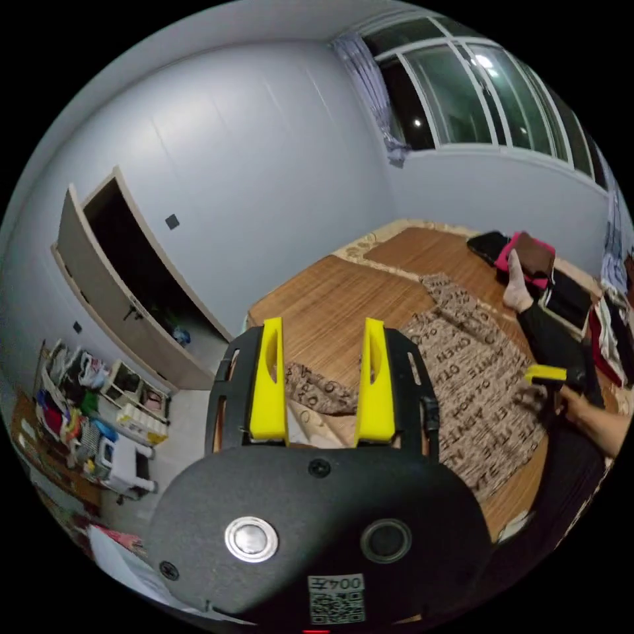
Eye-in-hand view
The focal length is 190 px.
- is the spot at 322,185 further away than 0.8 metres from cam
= yep
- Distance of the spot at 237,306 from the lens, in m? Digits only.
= 2.02
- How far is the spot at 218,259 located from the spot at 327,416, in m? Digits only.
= 1.81
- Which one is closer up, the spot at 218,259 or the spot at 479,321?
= spot at 479,321
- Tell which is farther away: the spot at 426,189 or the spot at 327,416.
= spot at 426,189
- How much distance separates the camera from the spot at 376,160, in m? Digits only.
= 1.99
